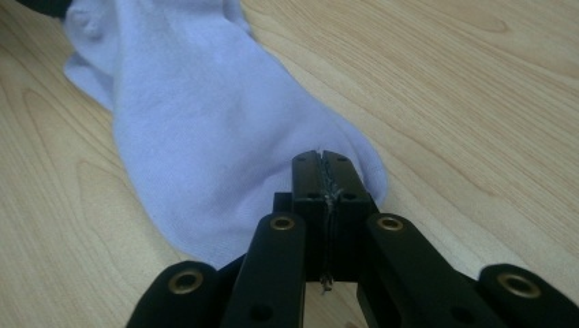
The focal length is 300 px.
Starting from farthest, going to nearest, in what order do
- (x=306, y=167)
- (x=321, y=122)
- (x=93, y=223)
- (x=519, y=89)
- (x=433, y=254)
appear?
(x=519, y=89), (x=93, y=223), (x=321, y=122), (x=306, y=167), (x=433, y=254)

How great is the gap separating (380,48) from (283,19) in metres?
0.059

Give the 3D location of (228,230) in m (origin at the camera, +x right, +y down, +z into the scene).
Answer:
(-0.019, 0.021, 0.094)

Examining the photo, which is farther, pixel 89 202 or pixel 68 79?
pixel 68 79

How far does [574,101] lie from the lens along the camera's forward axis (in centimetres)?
15.3

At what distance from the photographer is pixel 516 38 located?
16.9 centimetres

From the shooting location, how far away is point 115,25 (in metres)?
0.126

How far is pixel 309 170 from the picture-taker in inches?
3.43

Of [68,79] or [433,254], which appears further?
[68,79]

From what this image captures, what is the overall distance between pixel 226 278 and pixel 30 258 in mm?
116

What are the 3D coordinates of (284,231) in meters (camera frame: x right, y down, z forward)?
(-0.001, 0.015, 0.067)

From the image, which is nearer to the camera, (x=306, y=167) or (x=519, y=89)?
(x=306, y=167)

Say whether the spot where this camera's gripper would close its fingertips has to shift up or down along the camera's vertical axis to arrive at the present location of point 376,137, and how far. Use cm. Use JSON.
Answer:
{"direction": "up", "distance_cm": 1.9}

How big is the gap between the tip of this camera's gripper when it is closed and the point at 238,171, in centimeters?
3.0

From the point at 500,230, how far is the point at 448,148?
0.042 meters

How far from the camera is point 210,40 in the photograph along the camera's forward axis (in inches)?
4.93

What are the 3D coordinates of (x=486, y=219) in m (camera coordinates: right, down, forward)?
(0.087, 0.025, 0.130)

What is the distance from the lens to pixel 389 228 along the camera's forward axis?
0.069m

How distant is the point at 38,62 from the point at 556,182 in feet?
0.901

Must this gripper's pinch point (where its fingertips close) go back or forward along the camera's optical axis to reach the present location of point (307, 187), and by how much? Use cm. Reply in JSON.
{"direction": "back", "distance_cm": 3.4}

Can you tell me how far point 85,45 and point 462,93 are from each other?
0.184 metres

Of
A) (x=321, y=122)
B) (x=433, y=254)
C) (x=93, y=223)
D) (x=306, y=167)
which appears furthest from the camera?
(x=93, y=223)

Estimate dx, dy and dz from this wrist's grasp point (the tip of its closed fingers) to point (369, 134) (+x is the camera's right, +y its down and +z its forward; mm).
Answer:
(31, -21, 34)

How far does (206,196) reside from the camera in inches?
3.70

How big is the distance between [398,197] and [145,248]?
113mm

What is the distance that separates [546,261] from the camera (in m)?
0.123

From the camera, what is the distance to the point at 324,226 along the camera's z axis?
7.7 centimetres
